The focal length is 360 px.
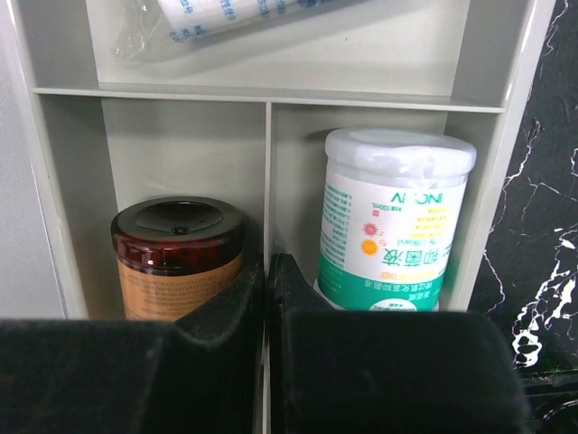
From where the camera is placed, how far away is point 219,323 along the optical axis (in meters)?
0.076

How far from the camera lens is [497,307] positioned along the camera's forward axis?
11.67 inches

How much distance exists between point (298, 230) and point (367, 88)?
2.42 inches

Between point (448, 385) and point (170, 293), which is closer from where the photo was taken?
point (448, 385)

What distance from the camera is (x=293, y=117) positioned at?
13.2 cm

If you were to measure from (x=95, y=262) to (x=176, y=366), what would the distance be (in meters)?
0.111

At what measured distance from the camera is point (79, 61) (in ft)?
0.379

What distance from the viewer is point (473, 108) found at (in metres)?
0.100

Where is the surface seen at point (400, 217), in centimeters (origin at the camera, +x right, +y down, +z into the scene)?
(3.3, -0.1, 10.7)

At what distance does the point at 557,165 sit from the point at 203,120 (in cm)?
25.0

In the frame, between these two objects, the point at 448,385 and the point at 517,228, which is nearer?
the point at 448,385

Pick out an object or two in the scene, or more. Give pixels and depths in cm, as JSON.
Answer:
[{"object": "tray", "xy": [181, 145], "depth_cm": 13.3}, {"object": "brown jar", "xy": [178, 249], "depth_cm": 11.0}, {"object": "wrapped gauze roll", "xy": [235, 14], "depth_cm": 11.0}, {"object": "white-and-green bottle", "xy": [393, 217], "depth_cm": 10.7}]

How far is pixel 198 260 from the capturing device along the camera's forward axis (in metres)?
0.113

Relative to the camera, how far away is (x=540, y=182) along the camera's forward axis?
9.95 inches

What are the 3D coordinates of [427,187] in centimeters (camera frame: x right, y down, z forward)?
(4.0, -1.0, 10.3)

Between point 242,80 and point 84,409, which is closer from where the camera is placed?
point 84,409

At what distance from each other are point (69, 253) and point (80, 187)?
0.023 meters

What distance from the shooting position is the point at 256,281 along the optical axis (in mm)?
111
